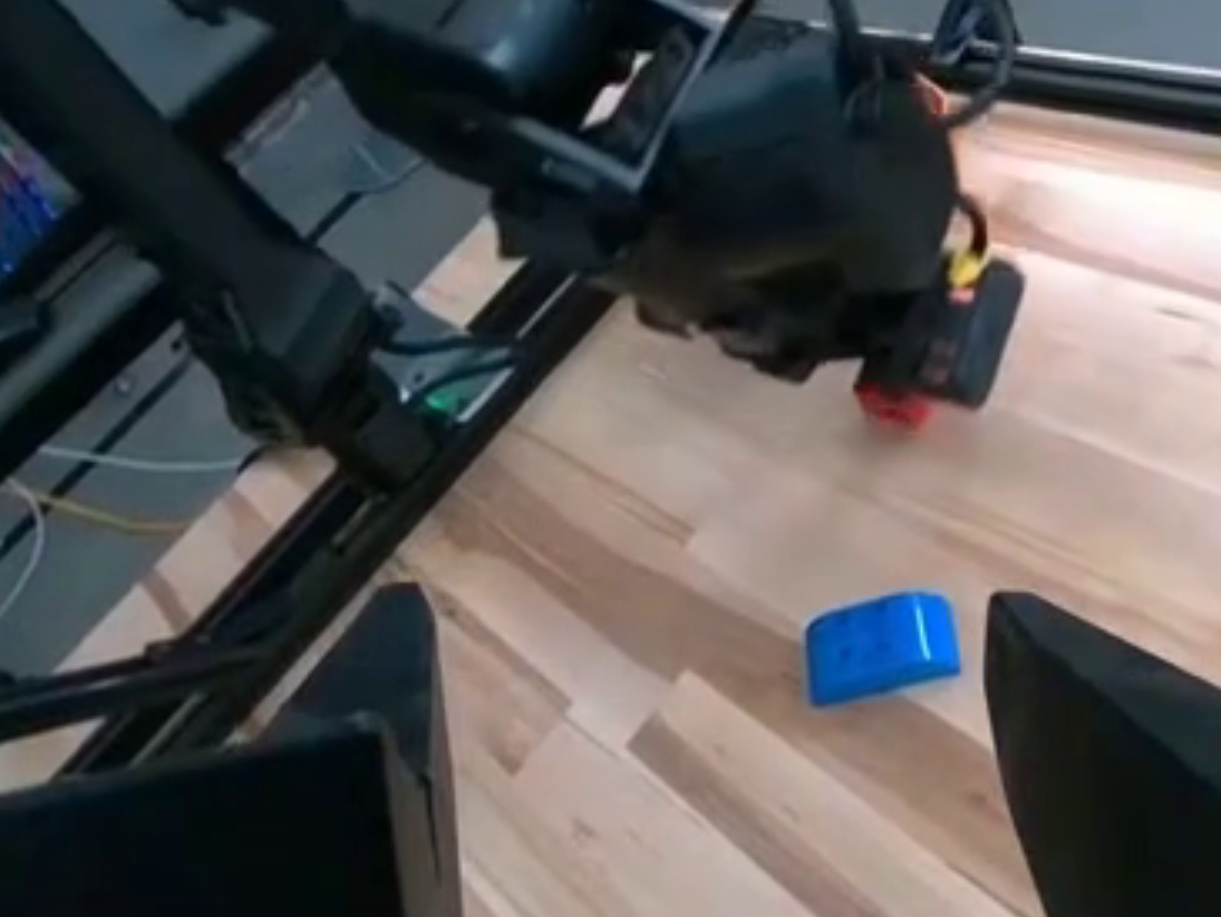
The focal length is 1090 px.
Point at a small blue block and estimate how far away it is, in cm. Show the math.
Pixel: (888, 637)
Opposite edges: (808, 664), (954, 627)
Size in the image = √((954 - 808)² + (664 - 627)²) = 151 px
Physical size ≈ 6.1 cm
Distance from the camera = focal length · physical size / size in the image = 1090 · 6.1 / 151 = 44.0 cm
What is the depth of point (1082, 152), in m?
0.57
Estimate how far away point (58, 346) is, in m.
0.86
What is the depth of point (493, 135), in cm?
31.4
